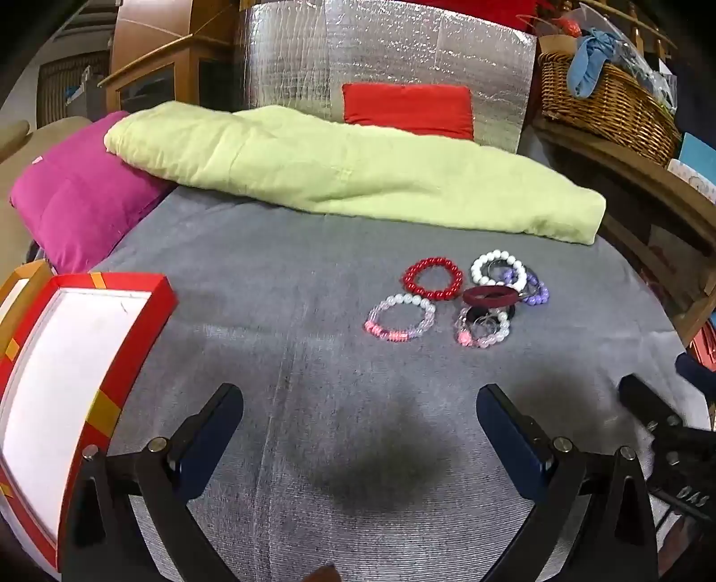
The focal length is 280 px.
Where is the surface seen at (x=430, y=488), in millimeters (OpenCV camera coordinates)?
(40, 99, 122)

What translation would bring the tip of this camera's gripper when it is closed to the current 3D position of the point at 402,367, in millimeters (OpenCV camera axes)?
(31, 7, 53)

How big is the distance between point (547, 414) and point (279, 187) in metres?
0.377

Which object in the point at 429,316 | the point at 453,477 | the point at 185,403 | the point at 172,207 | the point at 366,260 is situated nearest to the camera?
the point at 453,477

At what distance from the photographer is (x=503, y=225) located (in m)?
0.349

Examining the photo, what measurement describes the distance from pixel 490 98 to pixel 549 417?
951 mm

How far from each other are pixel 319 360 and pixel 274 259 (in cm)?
13.3

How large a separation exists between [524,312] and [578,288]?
5.50 inches

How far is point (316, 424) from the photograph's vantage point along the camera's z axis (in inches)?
5.95

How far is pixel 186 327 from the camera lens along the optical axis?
19.7 centimetres

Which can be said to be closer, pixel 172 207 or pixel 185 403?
pixel 185 403

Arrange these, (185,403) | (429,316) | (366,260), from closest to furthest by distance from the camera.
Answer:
(185,403) → (429,316) → (366,260)

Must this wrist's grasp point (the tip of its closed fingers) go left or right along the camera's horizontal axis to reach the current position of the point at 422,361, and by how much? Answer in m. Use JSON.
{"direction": "right", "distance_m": 0.046}

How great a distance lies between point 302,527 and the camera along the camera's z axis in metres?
0.104

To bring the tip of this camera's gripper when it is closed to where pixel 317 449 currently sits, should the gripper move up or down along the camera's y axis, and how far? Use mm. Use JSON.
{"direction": "down", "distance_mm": 46}

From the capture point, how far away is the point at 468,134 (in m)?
0.675

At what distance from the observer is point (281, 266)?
26.3 centimetres

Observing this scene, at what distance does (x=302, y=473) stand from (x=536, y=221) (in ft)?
1.429

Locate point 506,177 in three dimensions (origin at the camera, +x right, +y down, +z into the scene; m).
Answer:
(0.240, -0.209, 0.362)

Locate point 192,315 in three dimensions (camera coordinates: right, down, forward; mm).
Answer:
(-143, 7, 207)

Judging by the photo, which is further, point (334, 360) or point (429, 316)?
point (429, 316)

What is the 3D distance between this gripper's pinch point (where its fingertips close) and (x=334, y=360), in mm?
59

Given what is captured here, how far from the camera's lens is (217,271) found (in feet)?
0.830

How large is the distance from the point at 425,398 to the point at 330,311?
103 mm

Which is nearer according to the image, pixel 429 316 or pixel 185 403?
pixel 185 403

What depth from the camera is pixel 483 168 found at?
1.236 ft

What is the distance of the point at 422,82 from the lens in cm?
63.9
